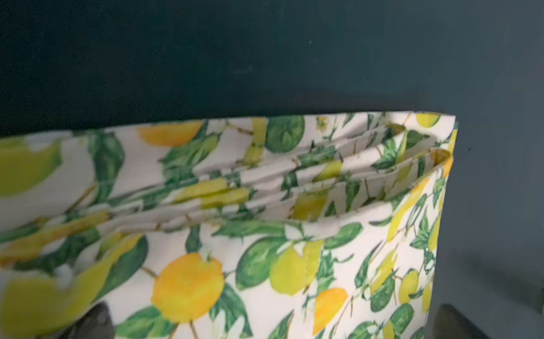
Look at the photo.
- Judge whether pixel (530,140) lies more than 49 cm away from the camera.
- No.
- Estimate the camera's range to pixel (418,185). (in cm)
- Estimated at 17 cm.
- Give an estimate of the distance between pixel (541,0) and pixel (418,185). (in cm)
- Somewhere around 24 cm.
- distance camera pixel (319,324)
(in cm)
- It's roughly 15 cm from the lens.
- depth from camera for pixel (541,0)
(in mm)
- About 277 mm.
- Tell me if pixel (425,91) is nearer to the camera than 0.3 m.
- Yes.
